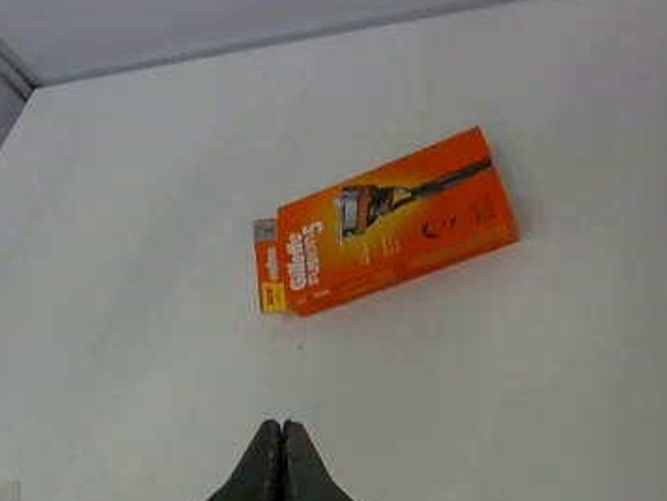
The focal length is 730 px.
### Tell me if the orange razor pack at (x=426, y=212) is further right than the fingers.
yes

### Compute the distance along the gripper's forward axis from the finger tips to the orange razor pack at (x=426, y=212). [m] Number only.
0.339

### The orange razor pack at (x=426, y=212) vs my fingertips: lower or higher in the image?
higher

